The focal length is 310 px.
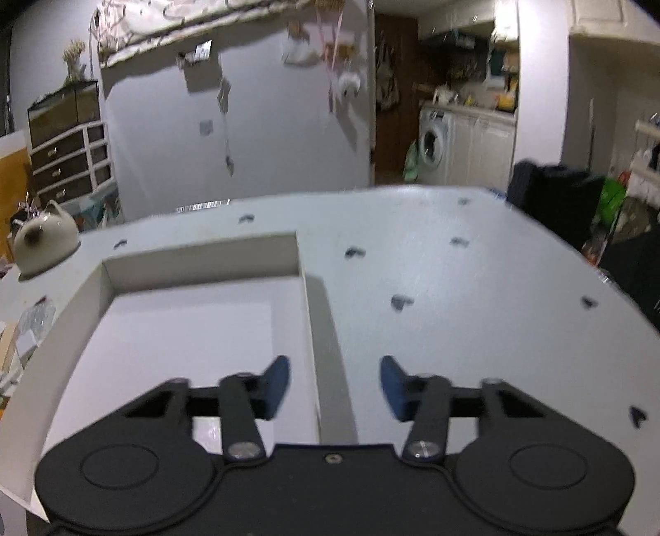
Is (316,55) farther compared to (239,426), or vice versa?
(316,55)

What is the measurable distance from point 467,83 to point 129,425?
3.619 meters

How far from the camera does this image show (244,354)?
0.870ft

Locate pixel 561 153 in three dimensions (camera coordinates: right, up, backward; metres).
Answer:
(1.222, 0.727, -1.228)

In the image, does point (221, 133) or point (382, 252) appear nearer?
point (382, 252)

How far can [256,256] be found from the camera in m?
0.358

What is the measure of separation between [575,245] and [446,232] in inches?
21.43

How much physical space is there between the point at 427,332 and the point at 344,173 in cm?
112.8

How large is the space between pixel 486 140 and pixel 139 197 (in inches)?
89.64

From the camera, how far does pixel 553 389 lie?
214 mm

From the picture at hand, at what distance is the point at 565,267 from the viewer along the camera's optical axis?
0.374 metres

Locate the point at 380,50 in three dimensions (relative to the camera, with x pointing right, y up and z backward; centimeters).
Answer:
(45.8, 250.1, -253.6)

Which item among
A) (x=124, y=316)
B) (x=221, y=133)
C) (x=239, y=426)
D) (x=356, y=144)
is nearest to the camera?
(x=239, y=426)

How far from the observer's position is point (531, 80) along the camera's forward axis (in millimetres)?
1259

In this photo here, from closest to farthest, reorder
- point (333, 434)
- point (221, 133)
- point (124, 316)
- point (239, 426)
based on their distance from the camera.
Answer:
point (239, 426), point (333, 434), point (124, 316), point (221, 133)

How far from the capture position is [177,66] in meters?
0.873

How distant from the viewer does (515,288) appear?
33.6cm

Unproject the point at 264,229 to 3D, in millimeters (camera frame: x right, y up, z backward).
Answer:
(-119, 92, -487)

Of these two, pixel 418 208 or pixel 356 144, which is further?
pixel 356 144

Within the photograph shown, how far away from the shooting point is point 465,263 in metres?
0.386

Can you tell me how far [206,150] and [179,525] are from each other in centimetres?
135.4

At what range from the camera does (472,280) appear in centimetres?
35.3

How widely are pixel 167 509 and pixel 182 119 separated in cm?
137.3
